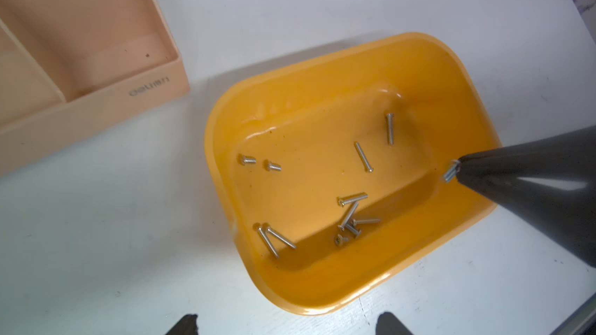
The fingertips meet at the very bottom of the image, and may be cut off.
In which direction and by how much should the end effector translate sideways to align with the shallow yellow-orange plastic storage box at column 321, row 75 in centimetres? Digits only. Positive means right. -> 2.7
How far up or down in the gripper frame must the TCP shift to be aligned with the shallow yellow-orange plastic storage box at column 321, row 75 in centimetres? Digits only. Positive means up. -> 8.0
Looking down the gripper's axis, how far ahead of the tips is the shallow yellow-orange plastic storage box at column 321, row 75 in centimetres? Digits only. -> 15.6
